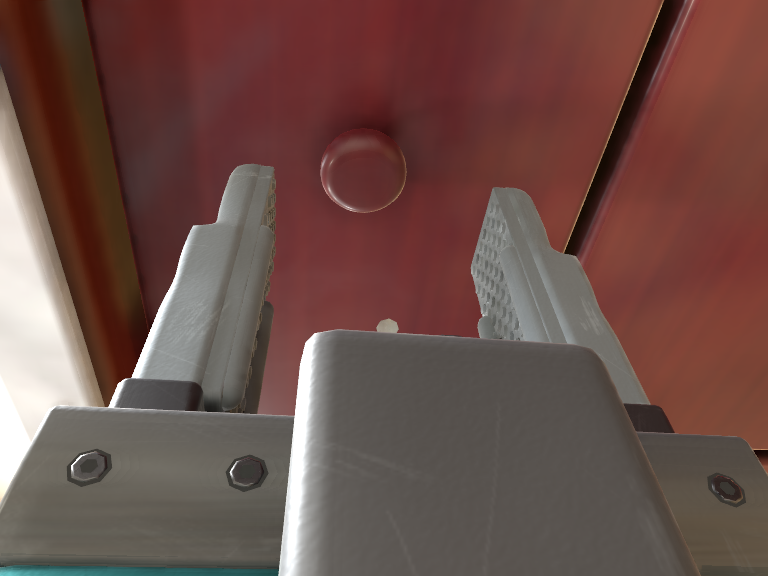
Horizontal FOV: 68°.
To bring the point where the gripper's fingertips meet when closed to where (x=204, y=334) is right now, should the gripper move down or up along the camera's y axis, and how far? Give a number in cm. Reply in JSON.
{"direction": "down", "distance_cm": 2.7}

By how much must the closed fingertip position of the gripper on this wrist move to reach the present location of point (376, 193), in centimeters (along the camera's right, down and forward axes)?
(-0.1, -1.0, 1.5)

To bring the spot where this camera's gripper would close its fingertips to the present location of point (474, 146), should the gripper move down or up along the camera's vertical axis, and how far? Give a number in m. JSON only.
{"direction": "up", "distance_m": 0.028}

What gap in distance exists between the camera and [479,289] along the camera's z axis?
156mm

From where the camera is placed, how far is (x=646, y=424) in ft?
0.299

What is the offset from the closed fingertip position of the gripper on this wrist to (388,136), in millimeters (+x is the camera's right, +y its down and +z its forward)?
(3, -26, 11)

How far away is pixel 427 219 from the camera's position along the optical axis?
0.673ft

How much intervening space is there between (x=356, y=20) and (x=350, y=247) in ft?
0.260

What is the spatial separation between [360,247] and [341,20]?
0.079m

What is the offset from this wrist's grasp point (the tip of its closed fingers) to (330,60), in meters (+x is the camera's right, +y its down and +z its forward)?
(-0.015, -0.049, 0.011)

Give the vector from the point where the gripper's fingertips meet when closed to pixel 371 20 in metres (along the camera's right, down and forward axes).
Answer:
(-0.002, -0.057, 0.004)

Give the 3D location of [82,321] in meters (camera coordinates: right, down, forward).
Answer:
(-0.108, 0.012, 0.204)

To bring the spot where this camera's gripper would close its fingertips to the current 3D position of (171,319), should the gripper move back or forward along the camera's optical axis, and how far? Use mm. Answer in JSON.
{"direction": "back", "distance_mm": 59}

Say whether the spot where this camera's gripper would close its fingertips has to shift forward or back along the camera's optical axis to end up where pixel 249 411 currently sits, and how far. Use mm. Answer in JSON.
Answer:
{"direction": "back", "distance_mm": 44}

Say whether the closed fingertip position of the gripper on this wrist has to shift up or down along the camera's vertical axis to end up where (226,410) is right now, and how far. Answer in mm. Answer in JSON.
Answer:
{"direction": "down", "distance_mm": 38}

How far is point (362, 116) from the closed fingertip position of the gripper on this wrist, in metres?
0.042

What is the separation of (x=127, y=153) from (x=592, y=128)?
0.151 meters

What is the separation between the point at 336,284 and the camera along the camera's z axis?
22.3cm

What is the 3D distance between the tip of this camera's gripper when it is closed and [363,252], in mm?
57

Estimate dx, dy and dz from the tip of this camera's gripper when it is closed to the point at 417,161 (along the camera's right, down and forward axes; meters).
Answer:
(0.012, -0.024, 0.033)
